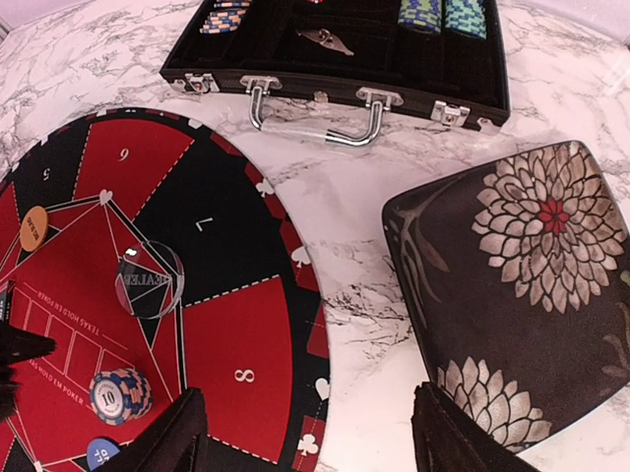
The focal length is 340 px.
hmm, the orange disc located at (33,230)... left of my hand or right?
left
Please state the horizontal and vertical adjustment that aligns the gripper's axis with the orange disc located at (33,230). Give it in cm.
left: 28.3, then down: 2.9
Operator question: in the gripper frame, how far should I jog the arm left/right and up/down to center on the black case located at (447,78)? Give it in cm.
right: 11.2, then up: 9.6
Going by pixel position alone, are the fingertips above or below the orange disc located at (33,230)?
below
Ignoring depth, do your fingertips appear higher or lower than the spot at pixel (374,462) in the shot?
higher
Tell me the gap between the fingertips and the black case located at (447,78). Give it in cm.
25.2
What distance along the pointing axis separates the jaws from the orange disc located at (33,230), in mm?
187
